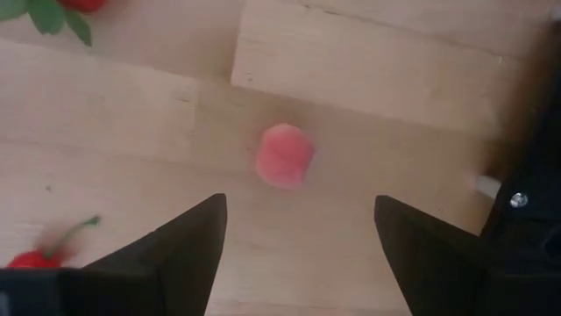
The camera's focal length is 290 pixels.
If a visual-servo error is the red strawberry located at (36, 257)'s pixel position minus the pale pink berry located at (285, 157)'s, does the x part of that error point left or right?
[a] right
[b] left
[b] left

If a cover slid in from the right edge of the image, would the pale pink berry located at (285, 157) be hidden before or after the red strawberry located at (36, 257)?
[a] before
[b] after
[a] before

